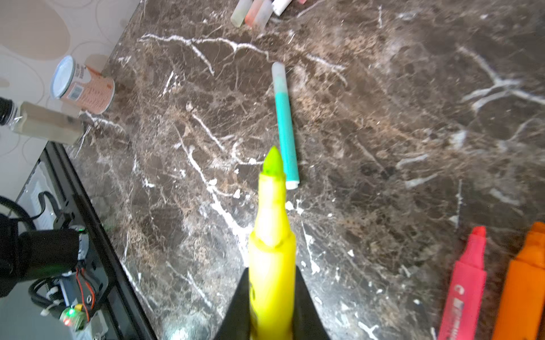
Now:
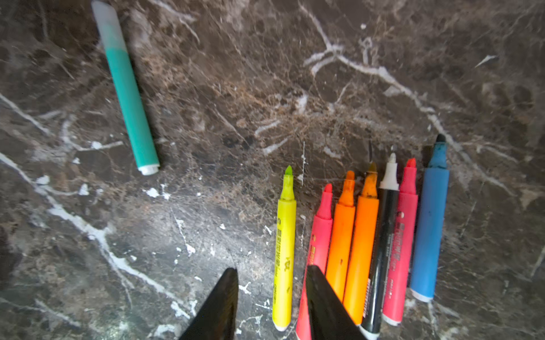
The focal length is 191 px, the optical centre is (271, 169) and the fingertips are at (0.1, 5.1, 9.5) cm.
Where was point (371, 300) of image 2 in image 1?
out of view
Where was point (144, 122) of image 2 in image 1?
[293, 146]
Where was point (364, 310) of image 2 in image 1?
out of view
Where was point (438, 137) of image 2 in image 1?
out of view
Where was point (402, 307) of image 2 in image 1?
out of view
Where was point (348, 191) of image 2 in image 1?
[537, 247]
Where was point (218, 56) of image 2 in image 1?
[364, 95]
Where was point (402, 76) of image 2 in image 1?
out of view
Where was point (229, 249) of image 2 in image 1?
[356, 279]
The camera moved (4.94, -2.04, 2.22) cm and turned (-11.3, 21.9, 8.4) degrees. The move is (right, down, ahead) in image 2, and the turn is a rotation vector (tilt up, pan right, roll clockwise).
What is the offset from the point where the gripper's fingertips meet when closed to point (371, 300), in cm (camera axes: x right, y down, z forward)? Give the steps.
Match in image 1: out of view, so can't triangulate
Depth by eye ≈ 15.0 cm
Right of the camera ≈ 7.8 cm
Down from the camera ≈ 9.7 cm
Offset = (right, down, depth) − fingertips = (7.8, 9.7, 15.0) − (0.1, 5.1, 9.5) = (7.7, 4.6, 5.5) cm
Between the fingers? no
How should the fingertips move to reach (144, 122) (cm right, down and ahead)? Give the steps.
Match in image 1: (293, 146)
Lens distortion: small
Without the rotation = (293, 146) rotated by (11.3, -21.9, -8.4) degrees = (211, 107)
Shift in x = 211 − 144 = 67 px
Pixels from centre = 211 − 271 = -60 px
Depth = (focal length × move right − pixels from centre × move ahead) ÷ shift = (191 × 4.94 − (-60) × 2.22) ÷ 67 = (943.54 − (-133.2)) ÷ 67 = 1076.74 ÷ 67 = 16.1 cm
Right of the camera ≈ -10.7 cm
Down from the camera ≈ -3.7 cm
Offset = (right, down, depth) − fingertips = (-10.7, -3.7, 16.1) − (0.1, 5.1, 9.5) = (-10.8, -8.8, 6.6) cm
Between the fingers? no
